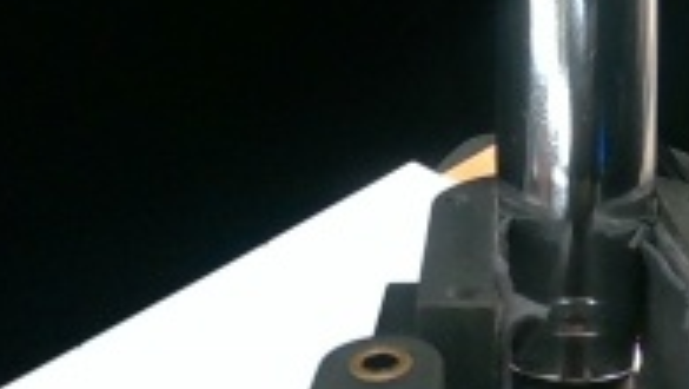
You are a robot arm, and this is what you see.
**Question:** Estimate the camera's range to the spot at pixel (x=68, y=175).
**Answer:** 34.2 in

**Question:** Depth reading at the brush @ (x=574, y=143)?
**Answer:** 3.5 in

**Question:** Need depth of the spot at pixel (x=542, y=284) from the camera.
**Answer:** 3.5 in

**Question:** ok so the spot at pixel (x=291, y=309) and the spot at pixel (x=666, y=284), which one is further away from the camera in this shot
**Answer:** the spot at pixel (x=291, y=309)

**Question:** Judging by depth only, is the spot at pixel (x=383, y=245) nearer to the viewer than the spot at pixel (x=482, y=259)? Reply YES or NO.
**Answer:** NO

